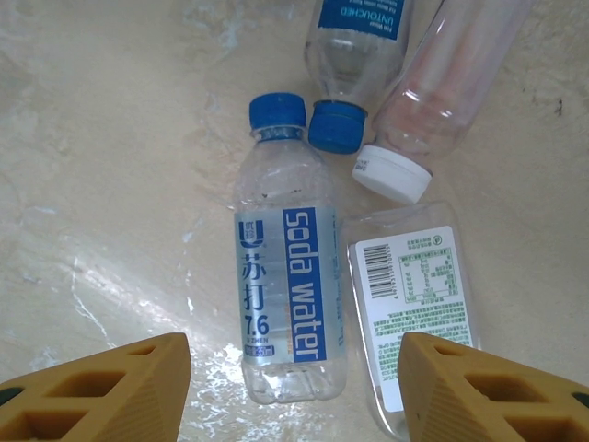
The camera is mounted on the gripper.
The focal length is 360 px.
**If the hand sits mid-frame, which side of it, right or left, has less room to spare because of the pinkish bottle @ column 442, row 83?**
Right.

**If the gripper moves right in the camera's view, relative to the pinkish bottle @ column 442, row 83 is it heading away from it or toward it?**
Toward it.

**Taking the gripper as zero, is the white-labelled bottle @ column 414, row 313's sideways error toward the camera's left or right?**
Right.

